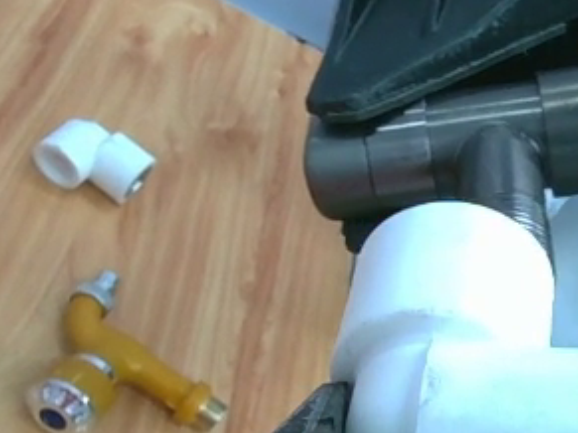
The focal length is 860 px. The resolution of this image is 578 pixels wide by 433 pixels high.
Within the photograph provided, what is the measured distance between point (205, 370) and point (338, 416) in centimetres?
44.0

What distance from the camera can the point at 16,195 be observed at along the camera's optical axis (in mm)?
581

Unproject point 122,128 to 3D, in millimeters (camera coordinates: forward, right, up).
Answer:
(655, -112, 60)

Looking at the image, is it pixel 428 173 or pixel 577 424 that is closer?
pixel 577 424

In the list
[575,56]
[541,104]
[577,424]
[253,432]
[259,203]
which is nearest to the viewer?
[577,424]

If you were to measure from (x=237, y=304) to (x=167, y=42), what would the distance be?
0.805 ft

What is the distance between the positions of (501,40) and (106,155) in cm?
41.9

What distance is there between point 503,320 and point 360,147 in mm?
72

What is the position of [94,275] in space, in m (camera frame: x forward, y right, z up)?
(0.568, -0.115, -0.038)

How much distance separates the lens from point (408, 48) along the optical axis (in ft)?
0.665

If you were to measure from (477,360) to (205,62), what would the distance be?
63.9 cm

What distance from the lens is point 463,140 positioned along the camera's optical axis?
18.7 centimetres

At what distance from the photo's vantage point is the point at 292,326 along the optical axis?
60.8cm

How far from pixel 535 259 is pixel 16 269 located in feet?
1.472

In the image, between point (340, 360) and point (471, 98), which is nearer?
point (340, 360)

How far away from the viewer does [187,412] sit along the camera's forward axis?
0.512 meters

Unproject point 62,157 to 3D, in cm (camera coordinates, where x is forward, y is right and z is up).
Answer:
(58.6, -13.5, 3.4)

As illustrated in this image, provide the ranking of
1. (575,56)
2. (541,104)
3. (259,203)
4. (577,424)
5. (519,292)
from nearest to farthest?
(577,424), (519,292), (541,104), (575,56), (259,203)

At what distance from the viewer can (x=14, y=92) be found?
0.633 m

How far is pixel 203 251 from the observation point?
61.6 cm

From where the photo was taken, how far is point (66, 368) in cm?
48.1

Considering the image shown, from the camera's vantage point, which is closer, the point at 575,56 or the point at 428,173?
the point at 428,173

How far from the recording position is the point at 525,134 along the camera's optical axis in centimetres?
18.5
